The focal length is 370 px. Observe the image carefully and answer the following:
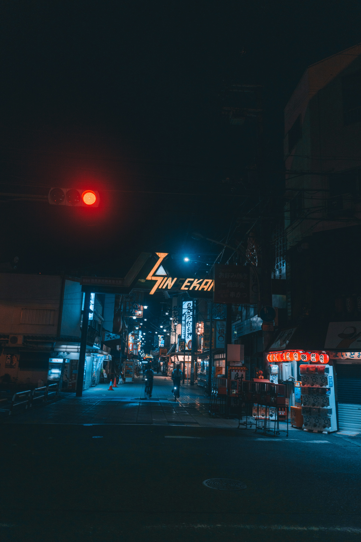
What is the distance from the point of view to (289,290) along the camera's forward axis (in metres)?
18.4

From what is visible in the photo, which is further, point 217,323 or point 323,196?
point 217,323

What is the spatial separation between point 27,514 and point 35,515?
0.13 m

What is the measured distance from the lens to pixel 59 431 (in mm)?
11922

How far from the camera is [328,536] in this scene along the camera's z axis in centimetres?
488

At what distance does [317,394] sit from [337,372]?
3.89ft

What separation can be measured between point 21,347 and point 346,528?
25445 millimetres

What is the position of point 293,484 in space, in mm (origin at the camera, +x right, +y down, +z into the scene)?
(2178, 4106, 7145)

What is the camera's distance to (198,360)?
48969 mm

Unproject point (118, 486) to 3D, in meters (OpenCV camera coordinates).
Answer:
(-1.08, 3.77, 6.50)

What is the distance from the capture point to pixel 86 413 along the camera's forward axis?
54.7 ft

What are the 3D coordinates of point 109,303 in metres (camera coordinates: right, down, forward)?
(-7.79, 3.51, 40.78)

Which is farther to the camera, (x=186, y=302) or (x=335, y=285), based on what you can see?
(x=186, y=302)

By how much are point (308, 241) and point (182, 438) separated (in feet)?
32.2

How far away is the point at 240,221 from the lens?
58.0ft

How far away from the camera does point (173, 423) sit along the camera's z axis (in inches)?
586

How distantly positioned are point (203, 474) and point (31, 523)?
3.68 meters

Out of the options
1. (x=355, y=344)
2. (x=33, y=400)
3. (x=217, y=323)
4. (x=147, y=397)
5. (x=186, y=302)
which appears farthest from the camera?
(x=186, y=302)

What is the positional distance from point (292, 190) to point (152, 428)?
11.0 metres

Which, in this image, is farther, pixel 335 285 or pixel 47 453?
pixel 335 285

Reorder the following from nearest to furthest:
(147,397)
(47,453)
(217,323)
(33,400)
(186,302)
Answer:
(47,453), (33,400), (147,397), (217,323), (186,302)

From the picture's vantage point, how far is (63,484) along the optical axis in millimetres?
6484

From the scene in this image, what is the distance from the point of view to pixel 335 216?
15719 millimetres
